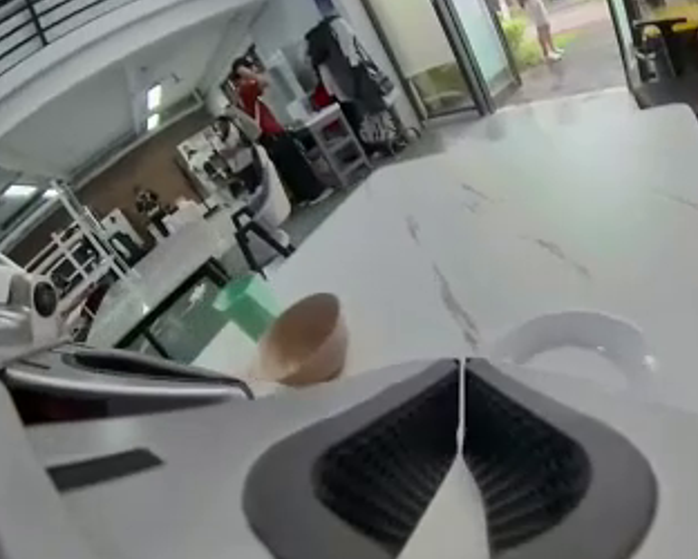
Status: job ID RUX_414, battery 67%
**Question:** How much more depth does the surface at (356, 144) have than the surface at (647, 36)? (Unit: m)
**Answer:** Close to 2.1 metres.

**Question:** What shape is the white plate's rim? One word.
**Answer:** Round

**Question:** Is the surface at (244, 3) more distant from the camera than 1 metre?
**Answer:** yes

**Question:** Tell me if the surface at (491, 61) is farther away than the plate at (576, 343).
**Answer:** yes

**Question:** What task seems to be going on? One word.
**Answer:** Tidying

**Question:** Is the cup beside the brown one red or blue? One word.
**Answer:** Green

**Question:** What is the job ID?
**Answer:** It's RUX_414

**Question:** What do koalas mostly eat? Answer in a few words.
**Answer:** Eucalyptus leaves

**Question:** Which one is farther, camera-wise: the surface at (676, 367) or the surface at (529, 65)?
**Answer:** Looks like the surface at (529, 65).

